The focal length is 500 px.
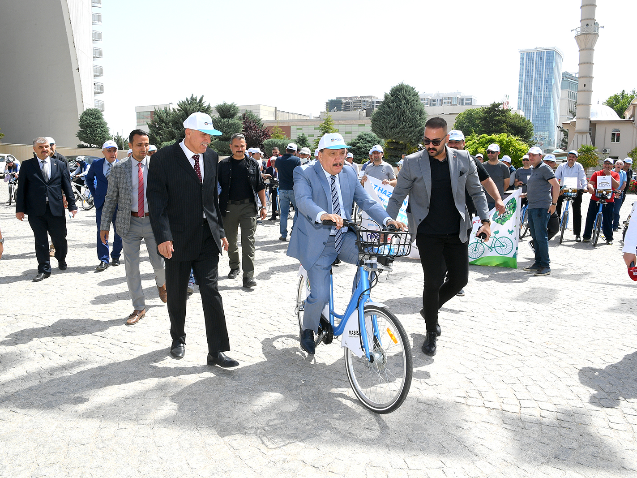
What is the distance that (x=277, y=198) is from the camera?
1662 centimetres

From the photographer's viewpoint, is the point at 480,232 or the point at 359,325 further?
the point at 480,232

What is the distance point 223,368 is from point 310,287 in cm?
113

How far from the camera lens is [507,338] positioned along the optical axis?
17.6 feet

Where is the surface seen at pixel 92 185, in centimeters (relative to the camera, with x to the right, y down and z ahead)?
(-436, -104, 967)

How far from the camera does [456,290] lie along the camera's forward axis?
5219mm

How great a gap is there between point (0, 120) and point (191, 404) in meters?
87.5

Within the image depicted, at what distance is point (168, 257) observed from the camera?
169 inches

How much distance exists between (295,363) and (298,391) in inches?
24.0

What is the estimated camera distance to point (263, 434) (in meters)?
3.38

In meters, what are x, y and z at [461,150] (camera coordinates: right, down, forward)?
(1.50, -0.92, 5.17)

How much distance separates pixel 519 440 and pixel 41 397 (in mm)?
3606

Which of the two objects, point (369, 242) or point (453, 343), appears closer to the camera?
point (369, 242)

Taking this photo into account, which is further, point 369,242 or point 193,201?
point 193,201

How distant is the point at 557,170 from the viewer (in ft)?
39.7

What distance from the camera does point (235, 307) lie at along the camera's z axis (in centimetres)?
647

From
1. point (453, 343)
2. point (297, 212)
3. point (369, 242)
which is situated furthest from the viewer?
point (453, 343)

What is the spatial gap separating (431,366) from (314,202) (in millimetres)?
1893

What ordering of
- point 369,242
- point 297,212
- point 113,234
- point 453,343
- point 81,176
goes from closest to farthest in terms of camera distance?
point 369,242
point 297,212
point 453,343
point 113,234
point 81,176

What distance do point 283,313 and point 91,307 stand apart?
2.50 metres

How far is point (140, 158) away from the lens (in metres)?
6.07

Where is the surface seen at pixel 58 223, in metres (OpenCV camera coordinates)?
(-4.40, -0.27, 8.50)

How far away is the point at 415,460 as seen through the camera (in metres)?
3.07
